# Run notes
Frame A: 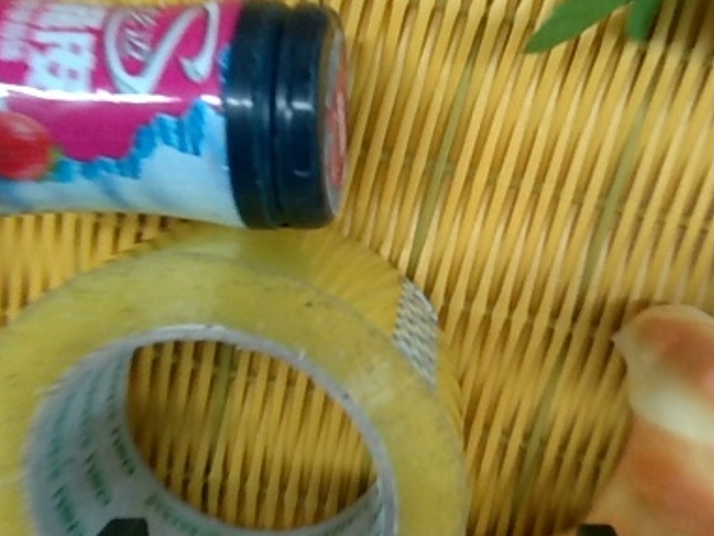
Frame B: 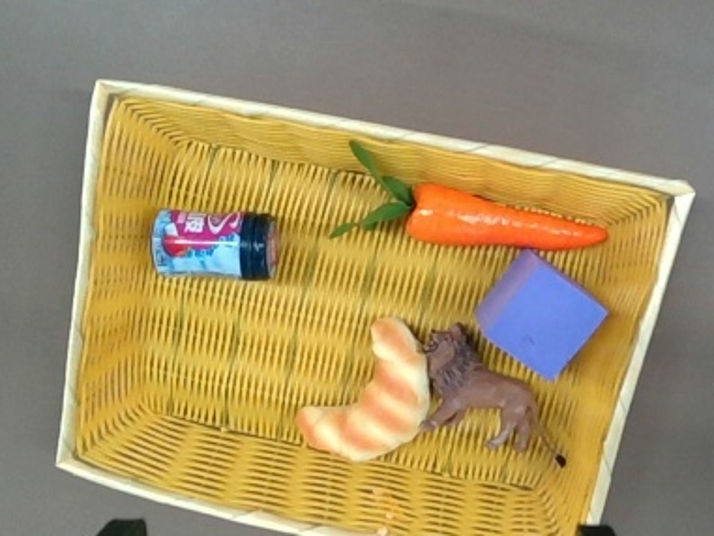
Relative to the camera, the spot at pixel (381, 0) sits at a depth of 508 mm.
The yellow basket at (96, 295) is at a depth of 519 mm.
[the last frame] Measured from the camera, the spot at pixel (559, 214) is 515 mm away.
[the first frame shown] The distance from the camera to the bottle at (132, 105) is 142 mm.
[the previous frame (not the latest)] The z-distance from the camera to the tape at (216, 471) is 214 mm.
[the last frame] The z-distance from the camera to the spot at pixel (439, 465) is 561 mm.
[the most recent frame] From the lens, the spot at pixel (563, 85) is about 502 mm away.
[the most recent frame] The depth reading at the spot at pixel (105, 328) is 536 mm.
